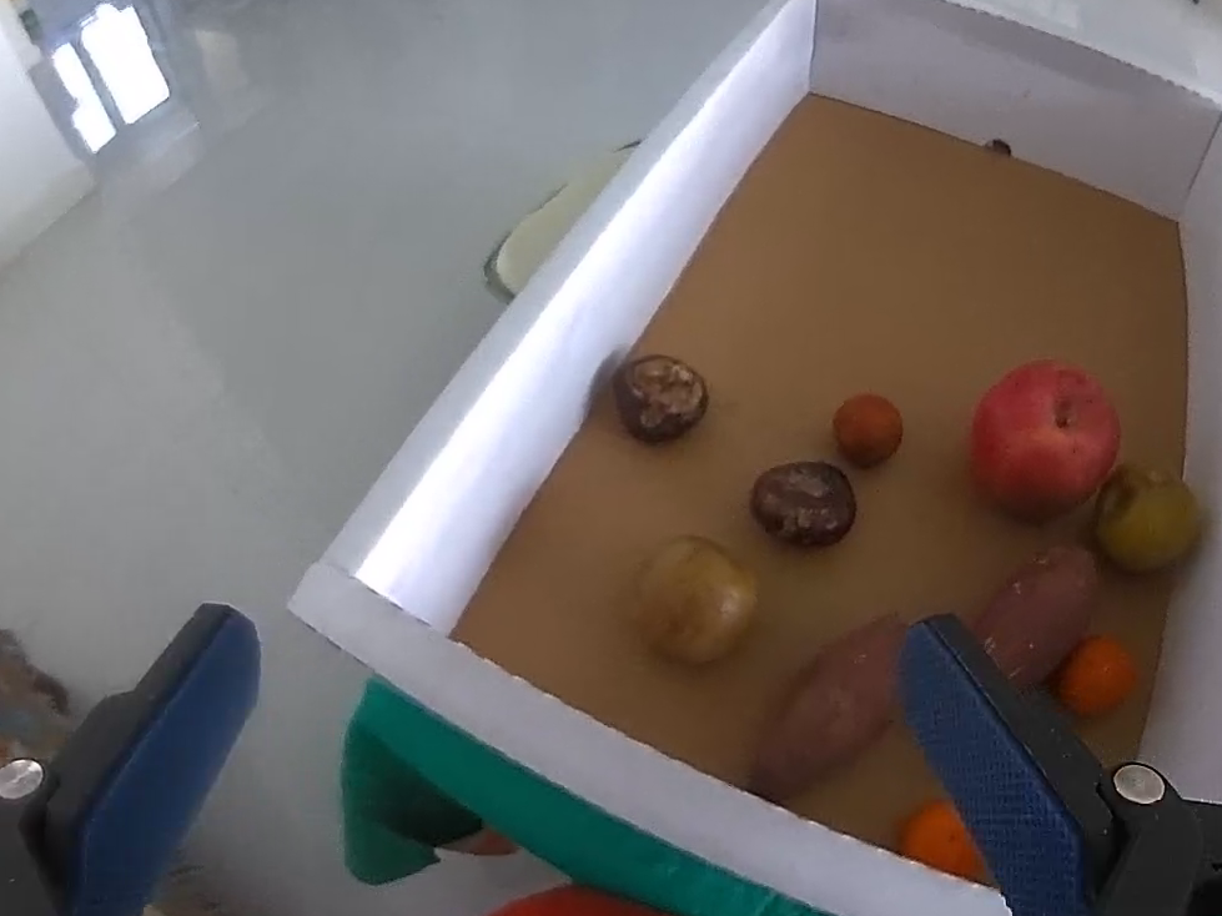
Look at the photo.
gripper opening for the small round fruit located at 692,603	1.8 inches
nearer to lens (the red apple located at 1045,422 / the small orange fruit located at 1100,670)	The small orange fruit
depth reading for the small round fruit located at 692,603	10.6 inches
